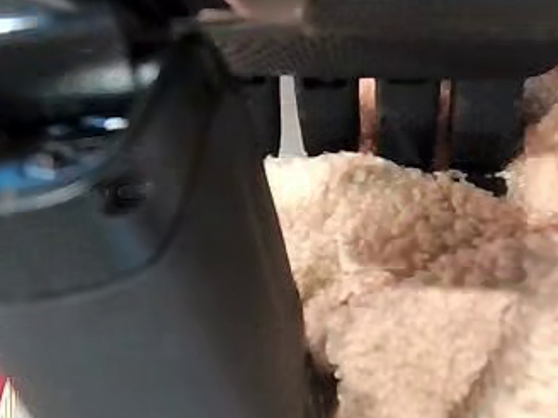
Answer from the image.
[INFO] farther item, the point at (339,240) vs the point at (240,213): The point at (339,240)
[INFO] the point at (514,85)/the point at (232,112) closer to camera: The point at (232,112)
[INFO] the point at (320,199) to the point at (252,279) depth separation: 33mm
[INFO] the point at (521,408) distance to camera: 65mm
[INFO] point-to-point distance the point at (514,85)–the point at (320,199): 42mm
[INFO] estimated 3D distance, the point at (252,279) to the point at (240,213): 9mm
